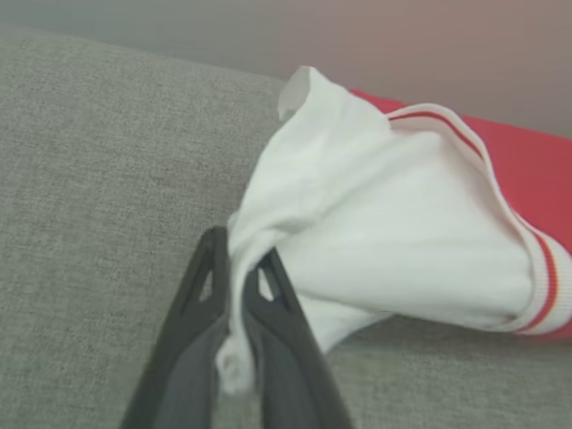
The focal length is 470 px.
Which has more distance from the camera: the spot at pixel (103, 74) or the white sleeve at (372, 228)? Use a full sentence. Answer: Between the white sleeve at (372, 228) and the spot at pixel (103, 74), the object deeper in the scene is the spot at pixel (103, 74).
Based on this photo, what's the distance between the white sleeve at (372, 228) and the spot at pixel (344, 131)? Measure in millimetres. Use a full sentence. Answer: As the crow flies, the white sleeve at (372, 228) to the spot at pixel (344, 131) is 32 mm.
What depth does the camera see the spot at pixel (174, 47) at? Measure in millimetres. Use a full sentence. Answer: The distance from the camera to the spot at pixel (174, 47) is 492 mm.
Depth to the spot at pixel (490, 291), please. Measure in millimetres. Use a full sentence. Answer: The distance between the lens and the spot at pixel (490, 291) is 141 mm.
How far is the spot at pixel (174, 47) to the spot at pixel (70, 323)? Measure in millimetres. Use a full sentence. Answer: The 3D distance between the spot at pixel (174, 47) and the spot at pixel (70, 323) comes to 415 mm.
